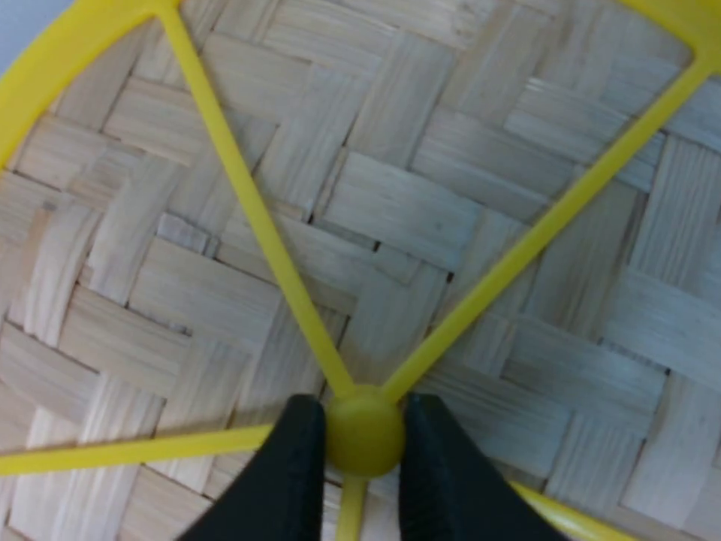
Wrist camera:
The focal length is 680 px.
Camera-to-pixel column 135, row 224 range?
131 mm.
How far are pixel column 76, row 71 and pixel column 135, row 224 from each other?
37 mm.
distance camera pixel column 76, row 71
141 mm.
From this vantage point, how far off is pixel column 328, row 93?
135 mm.
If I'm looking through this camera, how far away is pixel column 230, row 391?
124 mm.
